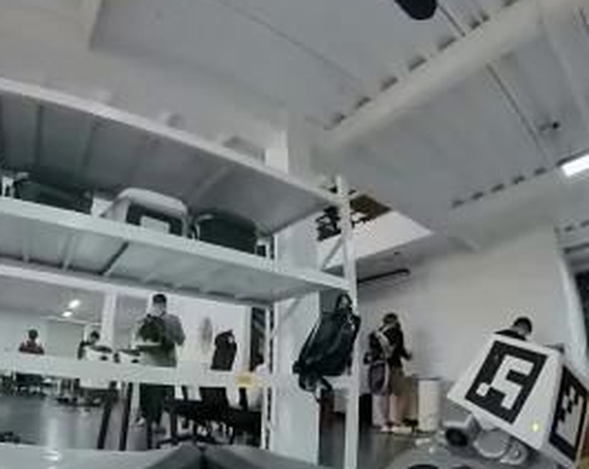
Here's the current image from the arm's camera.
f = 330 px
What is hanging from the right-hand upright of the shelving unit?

A black backpack

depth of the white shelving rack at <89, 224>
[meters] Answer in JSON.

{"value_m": 0.88}

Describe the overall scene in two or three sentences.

This is a tilted view of a bright indoor workspace with white walls and a white beamed ceiling. A tall white metal shelving unit fills much of the left side, with several bins on it. Several people stand or sit in the background, and a block with printed black-and-white markers is in the lower right.

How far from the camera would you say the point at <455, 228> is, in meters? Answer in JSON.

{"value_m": 4.41}

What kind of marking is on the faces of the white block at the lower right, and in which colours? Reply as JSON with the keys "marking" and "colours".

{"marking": "square fiducial marker", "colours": ["black", "white"]}

